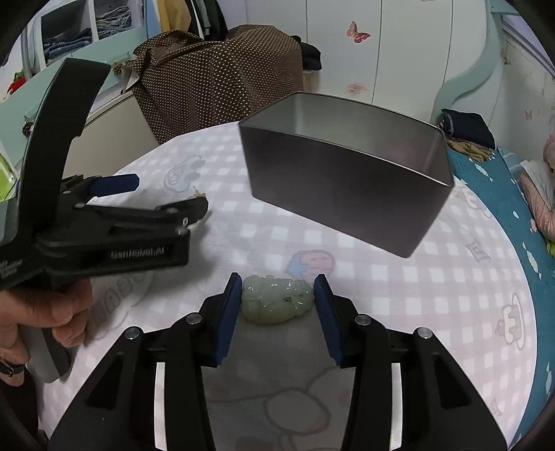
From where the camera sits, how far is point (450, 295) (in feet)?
0.359

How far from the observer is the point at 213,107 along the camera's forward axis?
0.527m

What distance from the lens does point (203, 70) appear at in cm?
46.9

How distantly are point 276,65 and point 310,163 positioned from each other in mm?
690

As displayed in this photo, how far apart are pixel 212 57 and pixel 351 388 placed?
0.684 m

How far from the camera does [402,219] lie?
0.114 meters

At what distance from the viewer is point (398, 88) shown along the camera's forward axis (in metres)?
0.871

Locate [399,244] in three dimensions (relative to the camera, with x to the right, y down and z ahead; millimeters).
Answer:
(83, 13, 129)

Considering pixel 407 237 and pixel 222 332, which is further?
pixel 407 237

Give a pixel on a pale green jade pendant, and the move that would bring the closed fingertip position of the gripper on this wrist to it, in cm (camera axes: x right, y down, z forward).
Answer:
[276, 303], offset (-0.2, 0.6, -1.6)

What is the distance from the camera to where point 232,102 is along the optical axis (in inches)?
20.73

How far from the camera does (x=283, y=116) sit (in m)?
0.177

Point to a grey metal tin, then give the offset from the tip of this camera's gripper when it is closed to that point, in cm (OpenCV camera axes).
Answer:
[347, 173], offset (3.9, -6.6, -1.4)

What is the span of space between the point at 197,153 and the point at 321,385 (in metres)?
0.267

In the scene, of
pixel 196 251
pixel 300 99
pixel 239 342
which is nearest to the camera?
pixel 239 342

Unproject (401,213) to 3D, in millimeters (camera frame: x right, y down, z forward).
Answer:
(73, -8, 112)

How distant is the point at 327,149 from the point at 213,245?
0.104m

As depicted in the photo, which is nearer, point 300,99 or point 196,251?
point 196,251

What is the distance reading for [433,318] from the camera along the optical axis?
103mm
